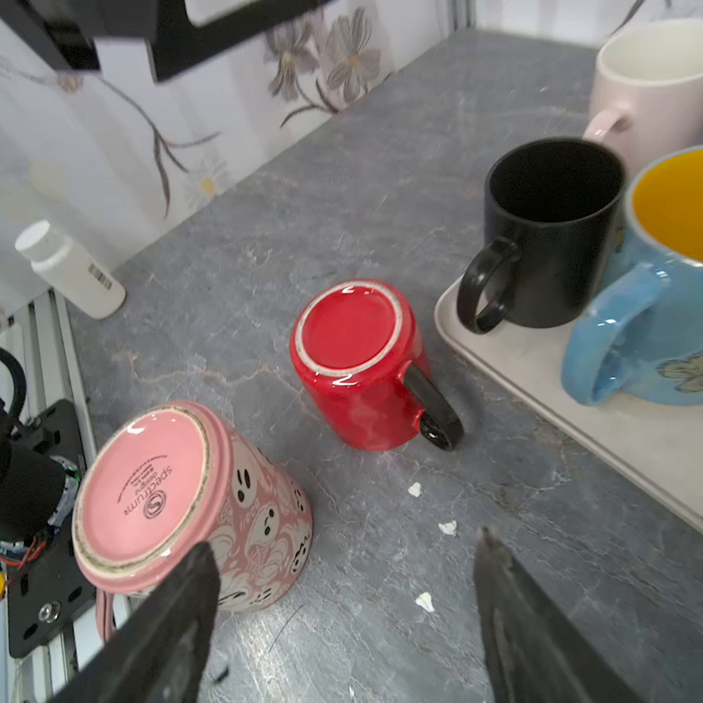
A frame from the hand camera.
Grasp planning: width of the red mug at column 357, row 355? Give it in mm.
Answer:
75
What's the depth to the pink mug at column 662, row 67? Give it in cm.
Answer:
30.2
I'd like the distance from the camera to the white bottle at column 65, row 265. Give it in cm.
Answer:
42.7
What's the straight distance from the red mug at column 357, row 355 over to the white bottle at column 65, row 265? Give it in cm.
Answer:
36.9
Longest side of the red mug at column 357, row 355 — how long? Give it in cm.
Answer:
11.4
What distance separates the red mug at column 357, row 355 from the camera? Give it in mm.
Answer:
240
